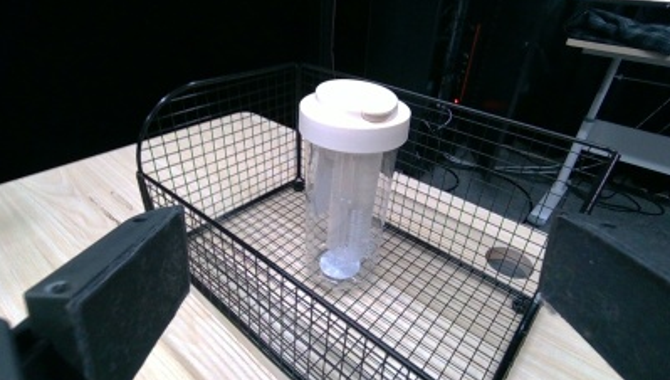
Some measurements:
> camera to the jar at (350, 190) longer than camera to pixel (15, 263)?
No
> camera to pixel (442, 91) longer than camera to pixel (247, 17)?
Yes
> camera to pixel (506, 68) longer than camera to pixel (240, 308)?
Yes
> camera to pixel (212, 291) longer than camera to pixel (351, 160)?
Yes
